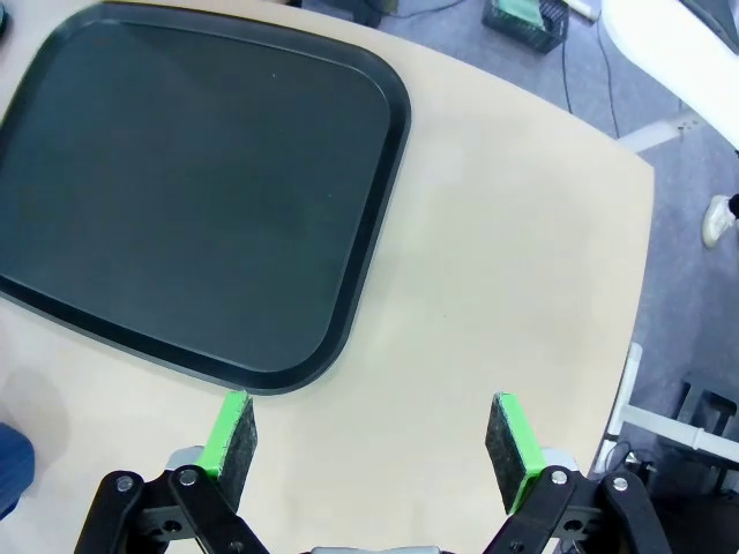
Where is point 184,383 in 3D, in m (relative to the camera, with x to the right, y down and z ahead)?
(-0.137, 0.072, 0.280)

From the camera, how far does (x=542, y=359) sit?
1.075 ft

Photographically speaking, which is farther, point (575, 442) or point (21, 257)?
point (575, 442)

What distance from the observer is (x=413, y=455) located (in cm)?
30.8

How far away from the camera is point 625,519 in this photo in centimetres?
7.2

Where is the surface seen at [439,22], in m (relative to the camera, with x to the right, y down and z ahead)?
(0.238, -0.913, 1.235)

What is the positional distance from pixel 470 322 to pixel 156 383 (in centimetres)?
24.4

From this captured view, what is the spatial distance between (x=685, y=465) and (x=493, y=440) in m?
1.972

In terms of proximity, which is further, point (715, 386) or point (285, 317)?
point (715, 386)

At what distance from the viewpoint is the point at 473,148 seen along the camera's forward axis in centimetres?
31.9

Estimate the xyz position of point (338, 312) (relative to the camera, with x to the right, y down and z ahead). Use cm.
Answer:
(-2.2, 1.8, 29.2)

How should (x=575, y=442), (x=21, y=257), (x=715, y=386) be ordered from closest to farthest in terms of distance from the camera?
(x=21, y=257) → (x=575, y=442) → (x=715, y=386)

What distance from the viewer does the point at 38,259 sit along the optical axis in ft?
0.840

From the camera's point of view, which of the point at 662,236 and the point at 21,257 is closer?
the point at 21,257

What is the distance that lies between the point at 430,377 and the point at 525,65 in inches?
55.79

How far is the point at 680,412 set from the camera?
1321 millimetres

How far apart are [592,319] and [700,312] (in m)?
1.615

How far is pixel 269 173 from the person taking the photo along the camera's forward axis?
28.9 cm

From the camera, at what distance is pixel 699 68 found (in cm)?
38.0

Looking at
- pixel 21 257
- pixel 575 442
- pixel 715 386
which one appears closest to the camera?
pixel 21 257

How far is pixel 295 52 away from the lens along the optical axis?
291mm

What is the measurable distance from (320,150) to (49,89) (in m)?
0.255

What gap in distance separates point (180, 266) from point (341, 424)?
165 millimetres
